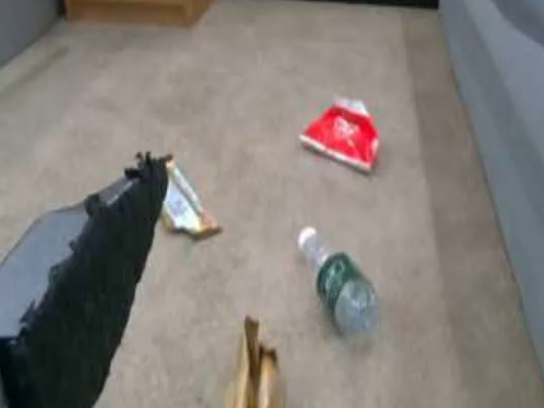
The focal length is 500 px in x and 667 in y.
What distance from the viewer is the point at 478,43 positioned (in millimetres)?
888

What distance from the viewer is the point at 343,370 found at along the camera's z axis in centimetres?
62.4

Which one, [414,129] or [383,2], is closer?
[414,129]

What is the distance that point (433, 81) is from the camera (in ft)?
4.14

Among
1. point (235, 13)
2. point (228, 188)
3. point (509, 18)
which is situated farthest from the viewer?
point (235, 13)

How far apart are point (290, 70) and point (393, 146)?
1.306 feet

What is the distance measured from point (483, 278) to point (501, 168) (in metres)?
0.13

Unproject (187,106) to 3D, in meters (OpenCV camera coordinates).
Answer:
(-0.186, -0.169, 1.166)

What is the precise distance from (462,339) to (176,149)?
622mm

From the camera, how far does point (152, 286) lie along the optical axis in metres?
0.74

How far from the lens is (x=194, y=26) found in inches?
62.14

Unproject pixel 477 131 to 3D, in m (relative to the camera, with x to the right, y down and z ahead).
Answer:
(0.404, -0.106, 0.937)

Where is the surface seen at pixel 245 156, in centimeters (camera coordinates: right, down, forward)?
(-4.9, -7.2, 100.2)

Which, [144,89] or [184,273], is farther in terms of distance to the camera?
[144,89]

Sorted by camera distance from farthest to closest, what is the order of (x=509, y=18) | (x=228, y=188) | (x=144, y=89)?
(x=144, y=89)
(x=228, y=188)
(x=509, y=18)

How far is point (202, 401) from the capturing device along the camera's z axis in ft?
1.98

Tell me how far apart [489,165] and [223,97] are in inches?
24.69

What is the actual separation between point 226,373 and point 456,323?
31.1 cm

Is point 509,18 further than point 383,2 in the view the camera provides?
No

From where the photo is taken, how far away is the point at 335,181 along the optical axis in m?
0.93

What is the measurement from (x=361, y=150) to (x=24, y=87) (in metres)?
0.82

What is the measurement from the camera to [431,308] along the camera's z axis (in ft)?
2.26

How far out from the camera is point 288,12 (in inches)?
66.31
